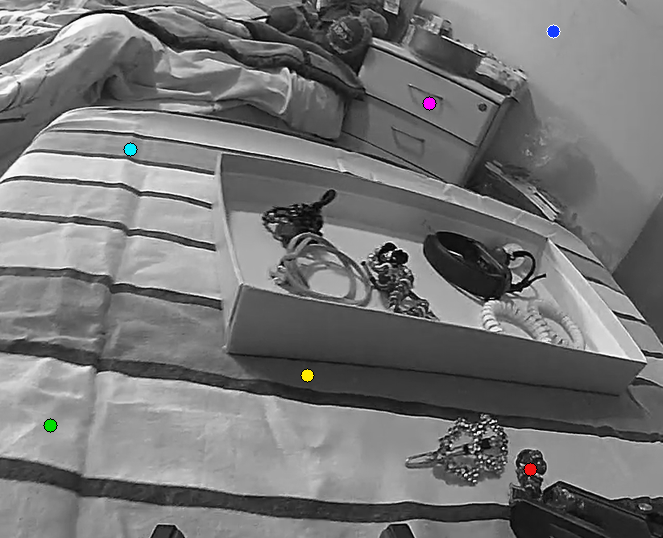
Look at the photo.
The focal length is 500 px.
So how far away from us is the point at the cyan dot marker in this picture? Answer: 34.6 centimetres
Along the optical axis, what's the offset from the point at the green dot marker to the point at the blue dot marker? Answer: 135.4 centimetres
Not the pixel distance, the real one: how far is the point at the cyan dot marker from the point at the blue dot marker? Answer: 167.1 centimetres
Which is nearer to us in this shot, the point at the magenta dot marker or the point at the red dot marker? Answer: The point at the red dot marker
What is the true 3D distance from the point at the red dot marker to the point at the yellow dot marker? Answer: 10.8 centimetres
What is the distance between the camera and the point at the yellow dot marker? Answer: 20.6 centimetres
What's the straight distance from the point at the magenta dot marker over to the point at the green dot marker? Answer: 134.1 centimetres
